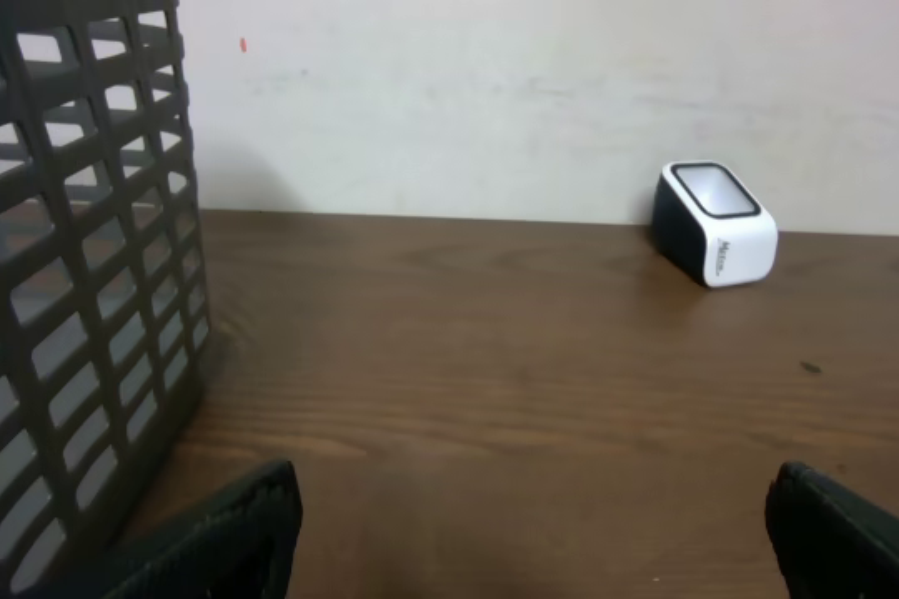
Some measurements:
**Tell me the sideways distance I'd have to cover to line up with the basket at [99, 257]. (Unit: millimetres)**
Left by 174 millimetres.

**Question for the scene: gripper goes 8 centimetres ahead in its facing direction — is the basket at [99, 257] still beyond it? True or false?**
True.

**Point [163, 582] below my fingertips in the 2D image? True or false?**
True.

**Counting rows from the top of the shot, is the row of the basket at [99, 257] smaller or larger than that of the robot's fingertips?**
Smaller.

